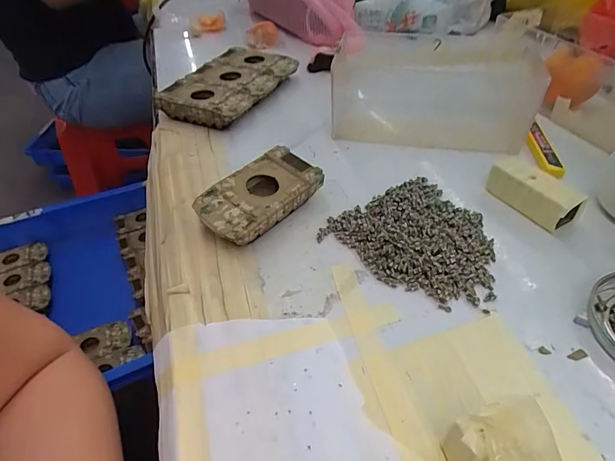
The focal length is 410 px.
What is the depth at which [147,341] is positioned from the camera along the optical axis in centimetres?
55.8

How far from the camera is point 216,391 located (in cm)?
22.1

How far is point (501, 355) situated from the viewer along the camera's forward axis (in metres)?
0.23

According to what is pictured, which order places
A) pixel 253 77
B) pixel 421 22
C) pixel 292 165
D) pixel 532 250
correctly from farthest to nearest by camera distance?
pixel 421 22 > pixel 253 77 > pixel 292 165 > pixel 532 250

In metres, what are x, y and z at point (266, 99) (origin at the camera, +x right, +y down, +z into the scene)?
(-0.043, -0.138, 0.437)

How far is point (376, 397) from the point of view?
22.0cm

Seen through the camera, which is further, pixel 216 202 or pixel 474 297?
pixel 216 202

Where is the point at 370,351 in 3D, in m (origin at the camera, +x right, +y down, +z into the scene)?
(0.037, 0.070, 0.240)

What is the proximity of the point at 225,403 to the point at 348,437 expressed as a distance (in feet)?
0.21

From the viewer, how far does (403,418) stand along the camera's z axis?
212mm

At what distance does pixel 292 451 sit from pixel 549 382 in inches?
5.58

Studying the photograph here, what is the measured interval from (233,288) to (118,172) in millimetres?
1270

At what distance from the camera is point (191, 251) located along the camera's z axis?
0.963 ft

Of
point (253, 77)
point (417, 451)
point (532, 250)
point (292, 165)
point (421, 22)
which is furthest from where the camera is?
point (421, 22)

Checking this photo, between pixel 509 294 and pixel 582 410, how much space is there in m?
0.07

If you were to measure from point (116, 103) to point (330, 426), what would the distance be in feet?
3.15

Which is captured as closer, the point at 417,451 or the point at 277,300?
the point at 417,451

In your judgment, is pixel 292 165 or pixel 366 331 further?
pixel 292 165

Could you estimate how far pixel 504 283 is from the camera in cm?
27.0

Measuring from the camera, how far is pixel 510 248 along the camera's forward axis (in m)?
0.29

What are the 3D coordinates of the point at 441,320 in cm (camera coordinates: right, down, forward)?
(8.2, 5.5, 25.3)

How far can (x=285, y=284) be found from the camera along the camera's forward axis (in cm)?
27.5

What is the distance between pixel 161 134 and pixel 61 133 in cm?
107.4
